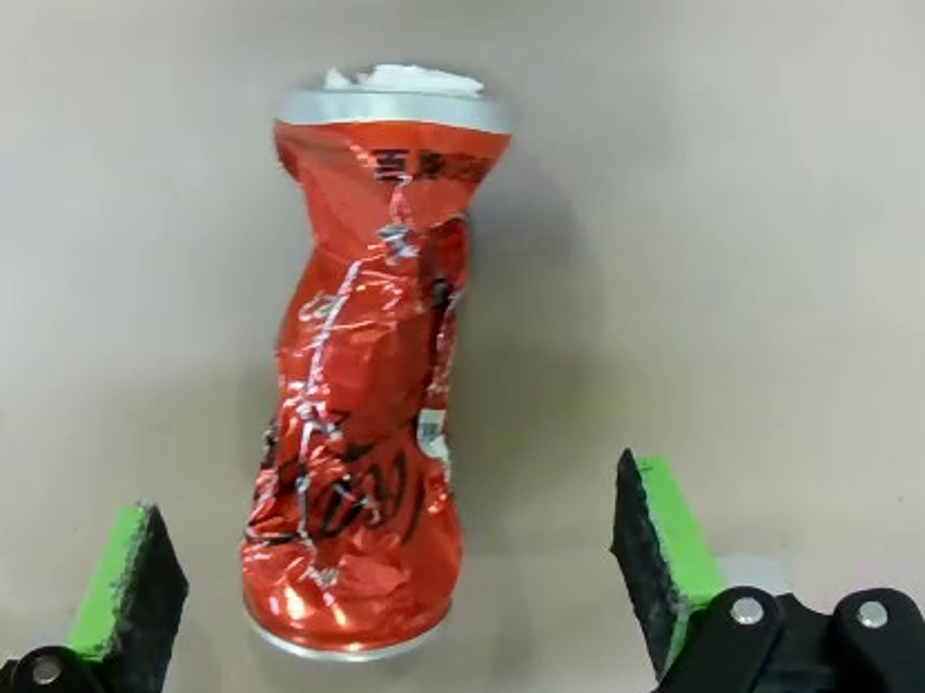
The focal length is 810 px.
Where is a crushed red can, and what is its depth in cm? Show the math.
Pixel: (353, 549)
Edges: (334, 656), (399, 66)
Size in pixels = sqrt((399 - 334)**2 + (656 - 66)**2) = 594 px
Real size ~ 12.6 cm
Depth = focal length * real size / size in pixels = 810 * 12.6 / 594 = 17.2 cm
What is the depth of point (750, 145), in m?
0.179
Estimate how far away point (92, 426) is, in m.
0.220
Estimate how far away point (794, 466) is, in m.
0.190
